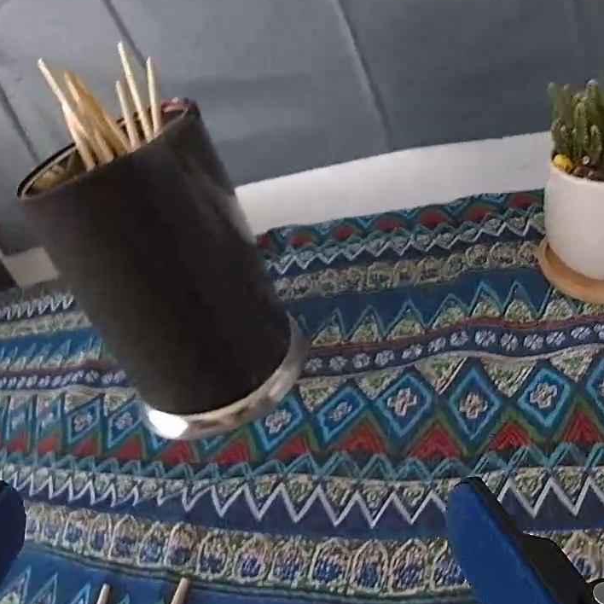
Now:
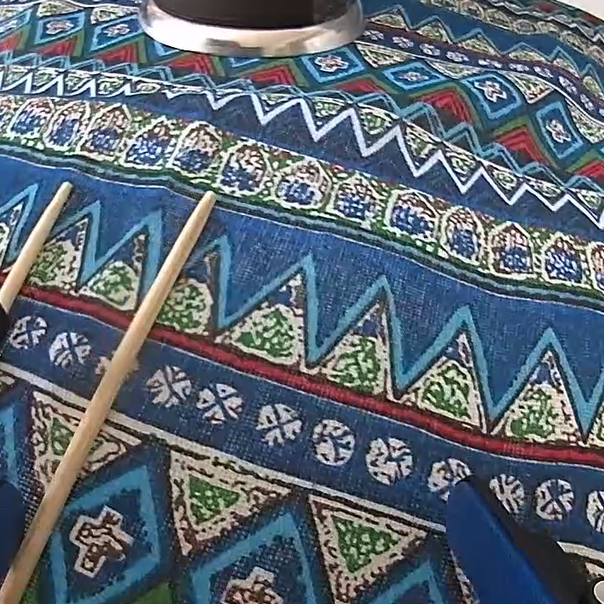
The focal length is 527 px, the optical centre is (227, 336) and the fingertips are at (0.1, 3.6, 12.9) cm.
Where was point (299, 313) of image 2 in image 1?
out of view
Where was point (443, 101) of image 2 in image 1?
[355, 443]
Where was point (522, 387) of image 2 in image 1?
out of view
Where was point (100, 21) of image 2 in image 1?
[110, 411]
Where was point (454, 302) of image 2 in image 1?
out of view
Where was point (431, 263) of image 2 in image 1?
[340, 602]
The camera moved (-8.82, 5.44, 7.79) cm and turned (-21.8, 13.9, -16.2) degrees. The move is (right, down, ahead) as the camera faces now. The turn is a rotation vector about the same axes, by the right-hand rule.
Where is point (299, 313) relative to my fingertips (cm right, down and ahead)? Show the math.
In image 1: out of view, so can't triangulate
Depth ≈ 14.2 cm
Right of the camera = (x - centre x) × depth / focal length = (299 - 227) × 14.2 / 527 = 1.9 cm
Down from the camera = (y - centre y) × depth / focal length = (313 - 336) × 14.2 / 527 = -0.6 cm
Offset = (right, down, depth) - fingertips = (1.9, -0.6, 14.2) - (0.1, 3.6, 12.9) = (1.8, -4.2, 1.3) cm
Between the fingers? no
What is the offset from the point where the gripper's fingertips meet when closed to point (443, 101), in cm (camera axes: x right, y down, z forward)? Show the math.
In image 1: (355, 443)
Lens distortion: too large to triangulate
Depth ≈ 18.8 cm
Right of the camera ≈ 8.8 cm
Down from the camera ≈ -9.6 cm
Offset = (right, down, depth) - fingertips = (8.8, -9.6, 18.8) - (0.1, 3.6, 12.9) = (8.7, -13.2, 5.9) cm
Between the fingers? no
